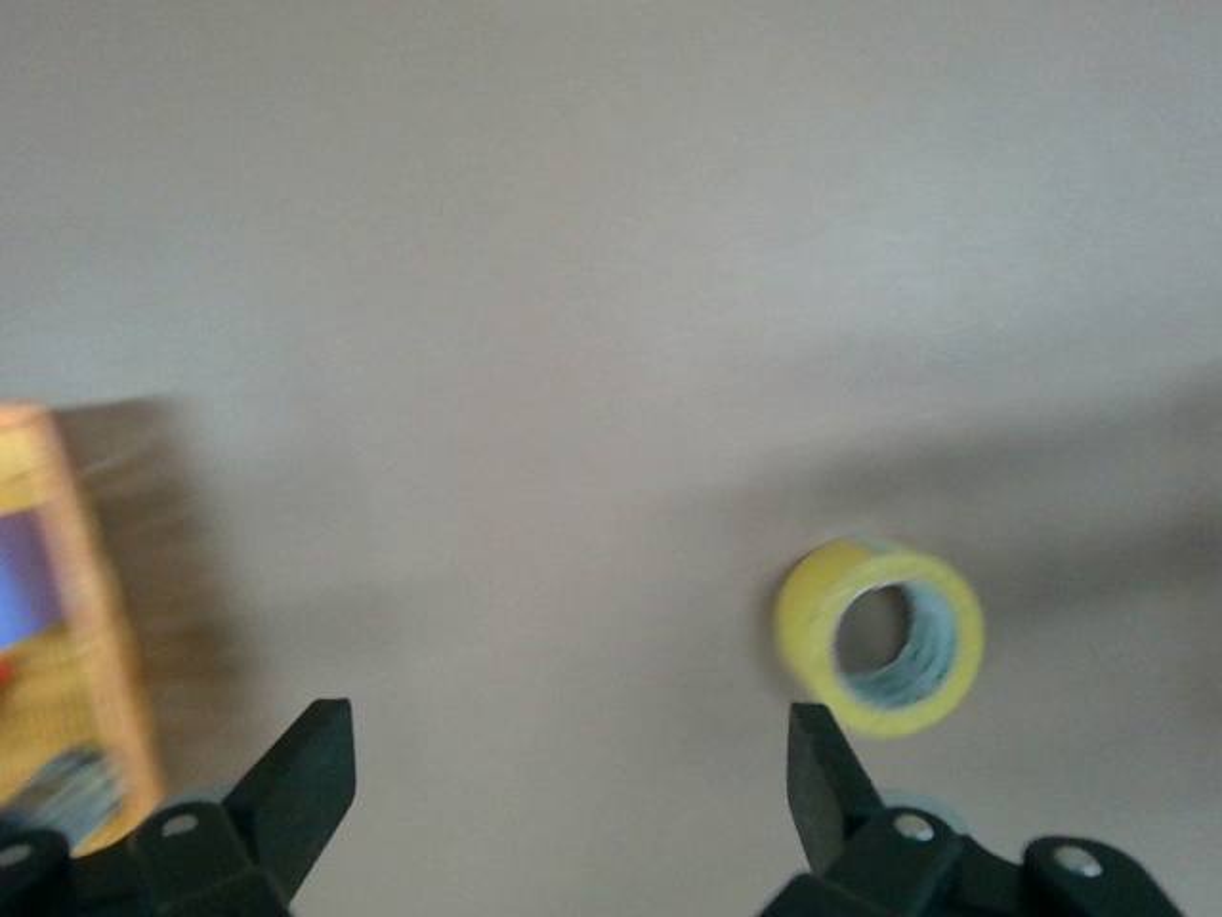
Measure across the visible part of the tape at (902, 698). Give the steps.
Physical size ≈ 12.0 cm
Edges: (805, 555), (955, 705)
Size in pixels = √((955 − 805)² + (705 − 555)²) = 212 px
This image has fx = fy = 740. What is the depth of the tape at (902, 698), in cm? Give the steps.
Distance from the camera = focal length × physical size ÷ size in pixels = 740 × 12.0 ÷ 212 = 41.9 cm
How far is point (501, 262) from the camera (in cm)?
42.0
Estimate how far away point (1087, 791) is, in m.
0.506
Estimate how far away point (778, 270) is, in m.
0.438
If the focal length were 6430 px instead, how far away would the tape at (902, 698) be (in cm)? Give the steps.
Distance from the camera = focal length × physical size ÷ size in pixels = 6430 × 12.0 ÷ 212 = 364.0 cm
